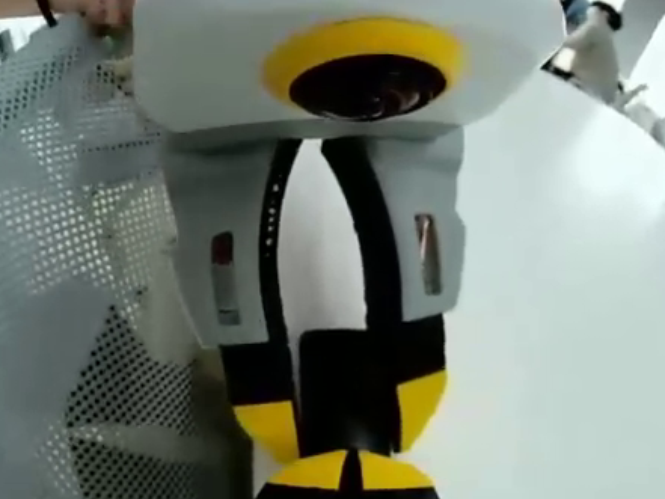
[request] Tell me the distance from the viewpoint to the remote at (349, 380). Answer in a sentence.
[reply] The remote at (349, 380) is at a depth of 0.124 meters.
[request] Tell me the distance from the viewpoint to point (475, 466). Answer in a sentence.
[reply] Point (475, 466) is at a depth of 0.120 meters.
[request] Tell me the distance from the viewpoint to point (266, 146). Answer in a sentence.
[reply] Point (266, 146) is at a depth of 0.078 meters.
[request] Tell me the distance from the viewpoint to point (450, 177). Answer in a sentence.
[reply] Point (450, 177) is at a depth of 0.092 meters.
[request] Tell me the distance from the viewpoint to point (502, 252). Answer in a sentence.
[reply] Point (502, 252) is at a depth of 0.198 meters.
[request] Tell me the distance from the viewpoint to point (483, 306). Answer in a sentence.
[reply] Point (483, 306) is at a depth of 0.172 meters.
